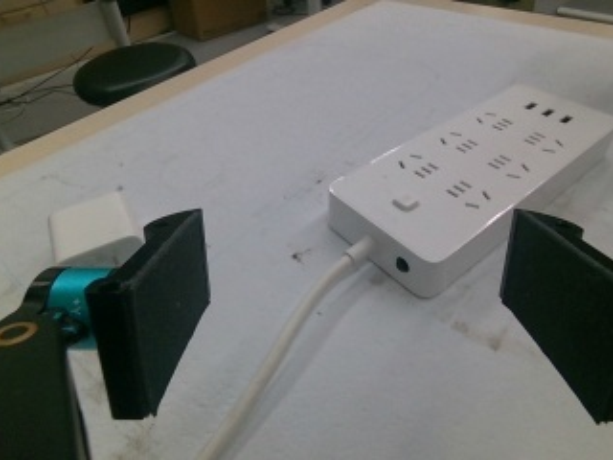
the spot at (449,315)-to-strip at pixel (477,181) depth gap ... 33 mm
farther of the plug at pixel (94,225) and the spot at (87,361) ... the plug at pixel (94,225)
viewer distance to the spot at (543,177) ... 251 mm
